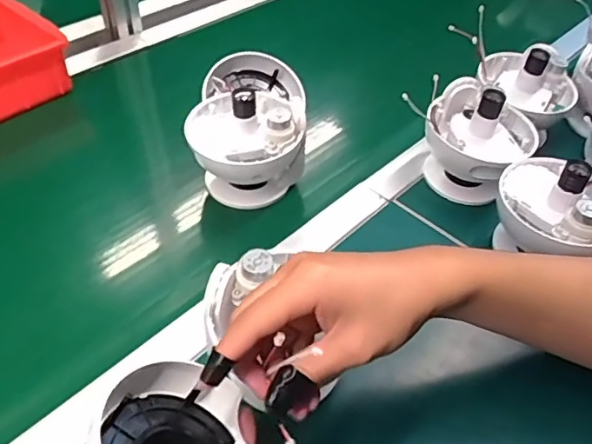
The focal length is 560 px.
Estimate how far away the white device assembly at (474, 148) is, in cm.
61.3
